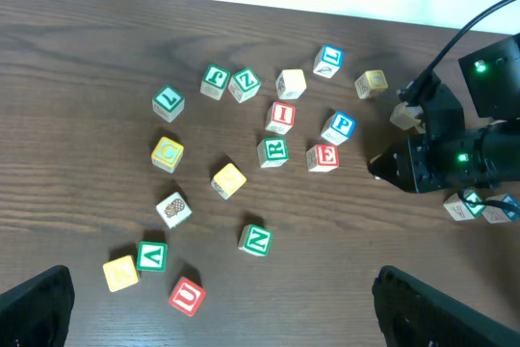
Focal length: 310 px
How far should the jaws open to grab the block @ (118,269)? Say it as you would aloud.
thirty millimetres
Find the depth of the block @ (118,269). Say it as you would aloud.
three hundred thirty-three millimetres
